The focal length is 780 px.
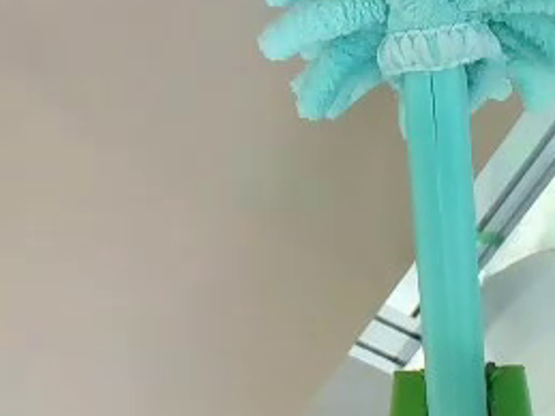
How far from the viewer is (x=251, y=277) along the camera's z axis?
43.9 centimetres

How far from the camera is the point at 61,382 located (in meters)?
0.498

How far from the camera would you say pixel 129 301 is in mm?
457

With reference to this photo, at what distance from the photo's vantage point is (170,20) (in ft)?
1.225

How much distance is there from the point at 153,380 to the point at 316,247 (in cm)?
14.7

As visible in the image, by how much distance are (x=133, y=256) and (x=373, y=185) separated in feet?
0.472

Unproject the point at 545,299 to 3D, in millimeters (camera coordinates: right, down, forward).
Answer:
(188, 65, 524)

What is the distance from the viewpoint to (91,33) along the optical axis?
381 millimetres

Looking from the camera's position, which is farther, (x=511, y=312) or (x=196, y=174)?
(x=511, y=312)

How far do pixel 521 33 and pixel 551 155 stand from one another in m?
0.444

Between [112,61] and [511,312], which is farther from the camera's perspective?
[511,312]

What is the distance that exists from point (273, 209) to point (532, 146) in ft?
0.717

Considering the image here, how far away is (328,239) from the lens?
422 mm

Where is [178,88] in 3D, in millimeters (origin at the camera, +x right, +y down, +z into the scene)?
(-51, -60, 390)

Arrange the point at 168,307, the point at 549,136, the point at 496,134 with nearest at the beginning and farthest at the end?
the point at 496,134, the point at 168,307, the point at 549,136

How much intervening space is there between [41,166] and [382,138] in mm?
188

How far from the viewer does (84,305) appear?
46.3 centimetres

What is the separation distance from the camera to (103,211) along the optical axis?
430 mm

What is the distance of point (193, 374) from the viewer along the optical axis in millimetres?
479

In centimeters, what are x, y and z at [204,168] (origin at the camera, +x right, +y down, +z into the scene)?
(-3.9, -2.1, 41.0)

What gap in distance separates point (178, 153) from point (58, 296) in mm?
129

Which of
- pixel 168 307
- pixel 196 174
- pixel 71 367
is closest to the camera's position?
pixel 196 174

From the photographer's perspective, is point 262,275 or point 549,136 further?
point 549,136
